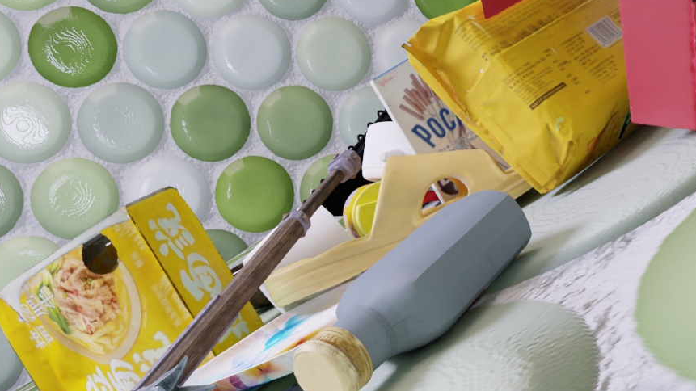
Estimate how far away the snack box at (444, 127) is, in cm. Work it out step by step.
Endpoints: (384, 72), (459, 196)
True size ≈ 13.2 cm
Size in the image = sqrt((459 - 384)^2 + (196 - 72)^2) = 145 px
Focal length ≈ 740 px
Distance = focal length * true size / size in the image = 740 * 13.2 / 145 = 67.4 cm
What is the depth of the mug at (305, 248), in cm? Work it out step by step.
Endpoints: (252, 301), (346, 230)
True size ≈ 11.2 cm
Size in the image = sqrt((346 - 252)^2 + (301 - 230)^2) = 118 px
Distance = focal length * true size / size in the image = 740 * 11.2 / 118 = 70.2 cm
